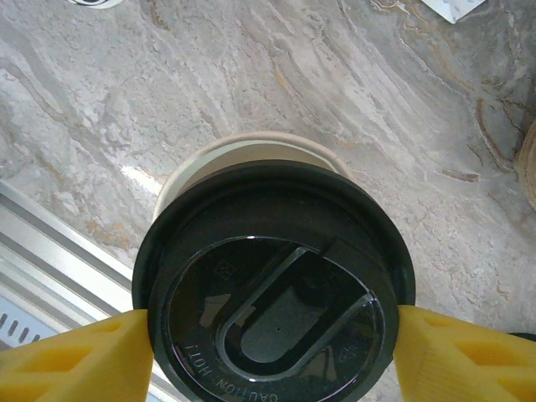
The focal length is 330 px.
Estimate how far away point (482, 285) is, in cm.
23.1
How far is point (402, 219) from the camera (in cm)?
22.8
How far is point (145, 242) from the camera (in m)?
0.097
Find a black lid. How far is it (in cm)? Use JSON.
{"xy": [274, 271], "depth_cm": 8.5}
